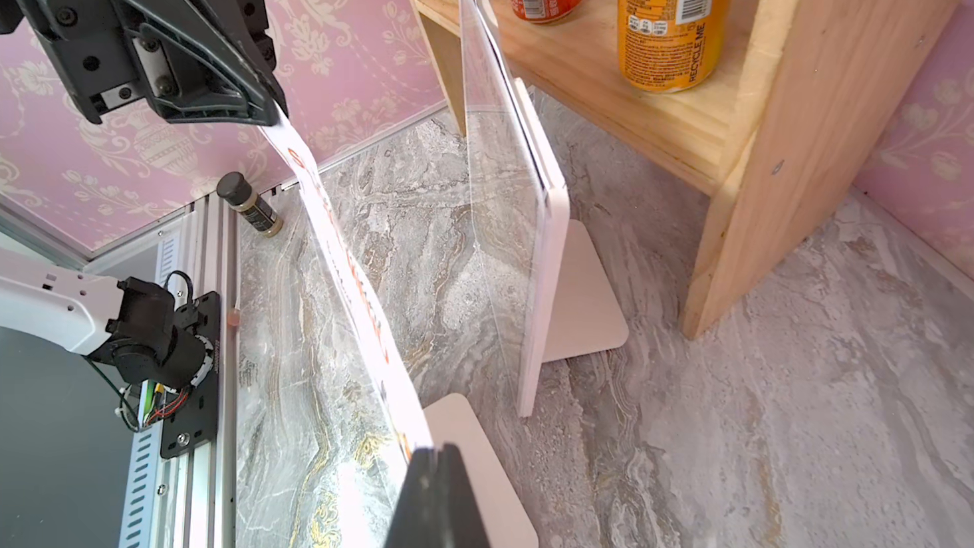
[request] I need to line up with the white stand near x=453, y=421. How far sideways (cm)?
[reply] 2.1 cm to the right
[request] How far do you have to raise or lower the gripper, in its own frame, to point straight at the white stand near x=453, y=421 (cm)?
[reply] 28.6 cm down
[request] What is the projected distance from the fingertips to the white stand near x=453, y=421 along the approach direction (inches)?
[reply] 10.1 in
